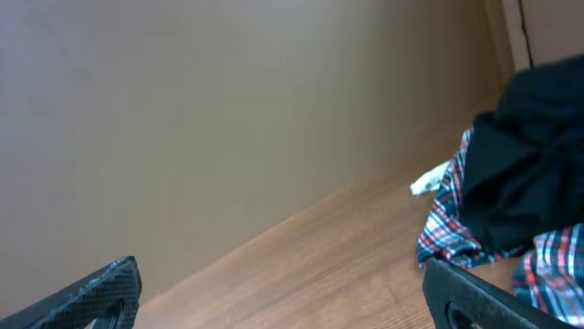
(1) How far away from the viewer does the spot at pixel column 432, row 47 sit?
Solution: The range from the camera to the spot at pixel column 432, row 47 is 23.3 in.
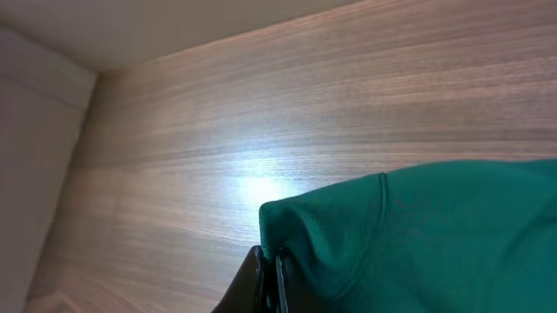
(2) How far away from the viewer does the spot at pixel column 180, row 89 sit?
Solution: The range from the camera to the spot at pixel column 180, row 89 is 23.0 in.
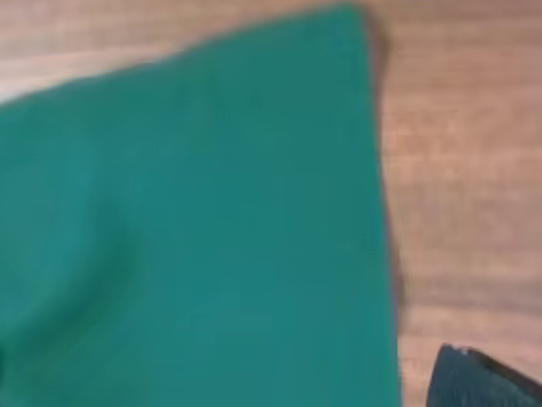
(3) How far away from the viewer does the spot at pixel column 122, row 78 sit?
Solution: The range from the camera to the spot at pixel column 122, row 78 is 13.0 in.
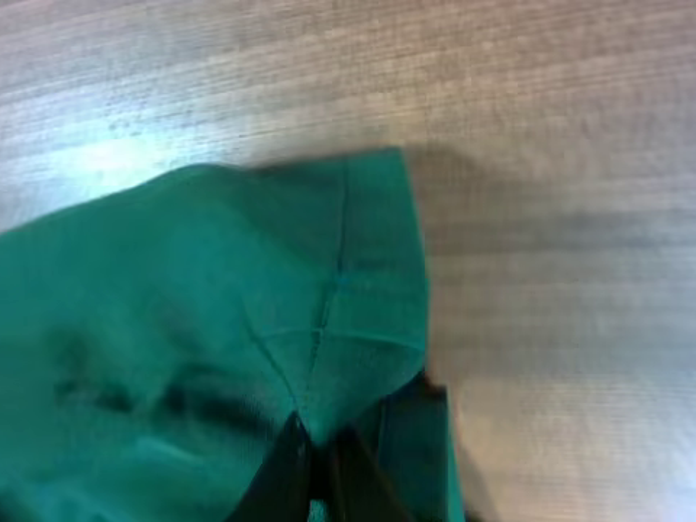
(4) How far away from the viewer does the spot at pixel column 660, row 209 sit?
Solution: The range from the camera to the spot at pixel column 660, row 209 is 7.0 in.
